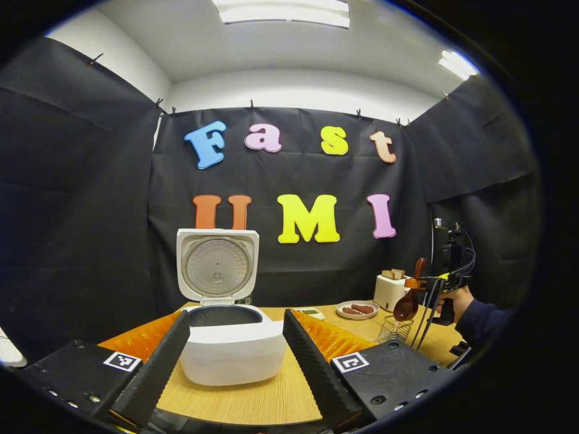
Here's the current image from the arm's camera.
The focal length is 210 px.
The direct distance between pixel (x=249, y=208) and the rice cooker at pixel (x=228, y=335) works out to 82.0 centimeters.
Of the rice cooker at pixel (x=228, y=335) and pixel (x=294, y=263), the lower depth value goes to the rice cooker at pixel (x=228, y=335).
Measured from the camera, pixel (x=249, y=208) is 103.8 centimeters away.
